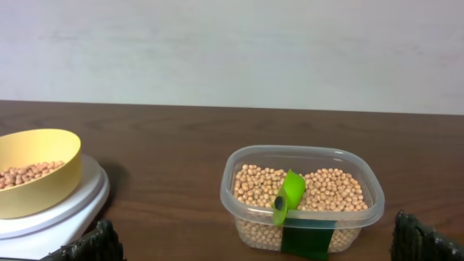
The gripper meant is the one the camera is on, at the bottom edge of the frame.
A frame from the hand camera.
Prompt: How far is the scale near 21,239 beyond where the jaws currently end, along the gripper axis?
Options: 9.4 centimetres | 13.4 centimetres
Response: 13.4 centimetres

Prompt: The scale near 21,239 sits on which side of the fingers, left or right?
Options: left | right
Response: left

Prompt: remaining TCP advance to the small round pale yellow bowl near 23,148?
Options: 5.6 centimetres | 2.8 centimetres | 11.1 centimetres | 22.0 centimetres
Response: 22.0 centimetres

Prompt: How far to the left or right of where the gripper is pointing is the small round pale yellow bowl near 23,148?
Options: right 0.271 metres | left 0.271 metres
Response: left 0.271 metres

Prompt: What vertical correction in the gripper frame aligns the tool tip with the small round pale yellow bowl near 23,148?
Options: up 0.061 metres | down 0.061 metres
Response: down 0.061 metres

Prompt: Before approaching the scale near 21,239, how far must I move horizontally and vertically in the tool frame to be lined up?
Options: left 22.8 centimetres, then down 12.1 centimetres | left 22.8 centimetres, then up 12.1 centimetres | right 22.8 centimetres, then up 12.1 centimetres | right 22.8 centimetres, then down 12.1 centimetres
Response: left 22.8 centimetres, then down 12.1 centimetres

